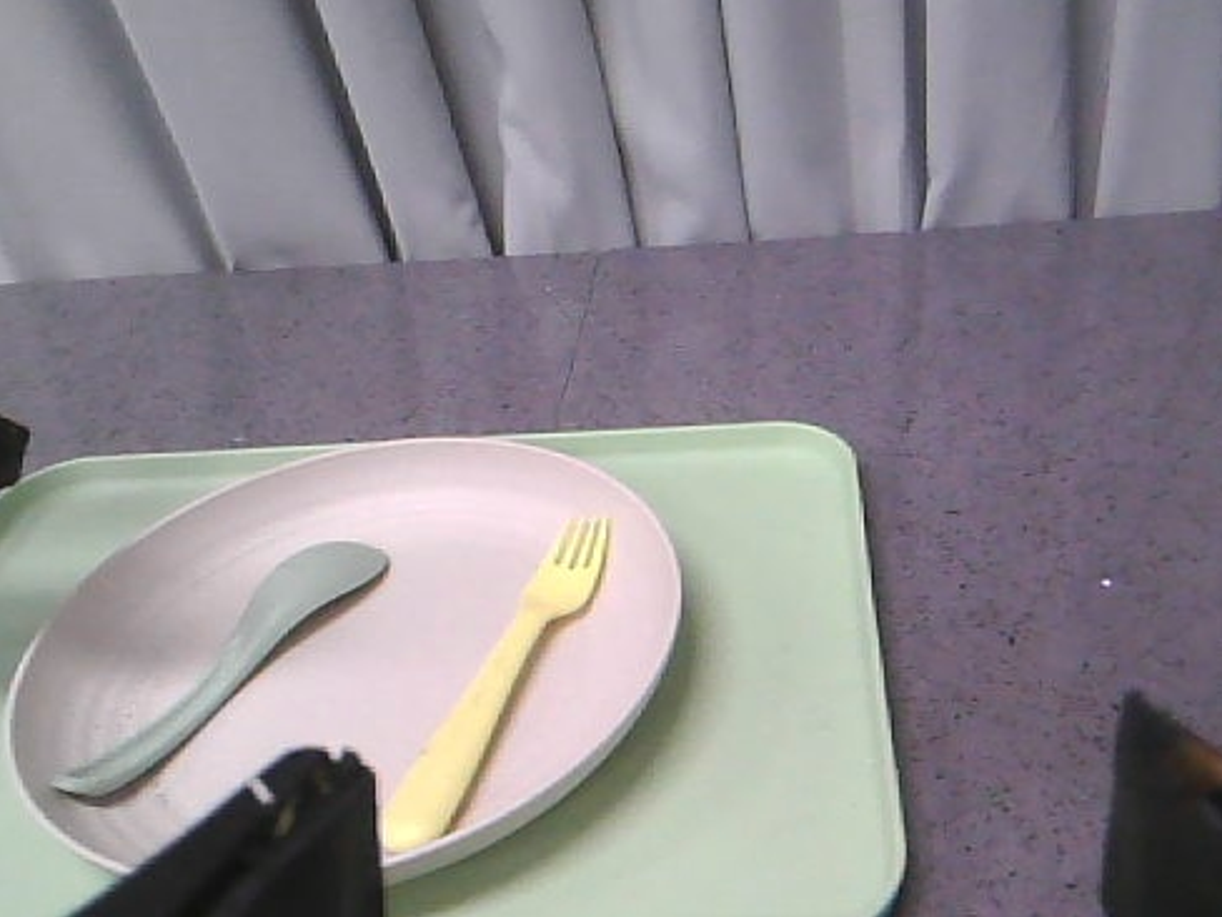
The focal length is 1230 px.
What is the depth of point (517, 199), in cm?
75.0
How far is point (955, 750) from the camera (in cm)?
40.3
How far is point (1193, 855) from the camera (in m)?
0.10
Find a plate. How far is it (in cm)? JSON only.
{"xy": [462, 512], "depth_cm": 51.3}
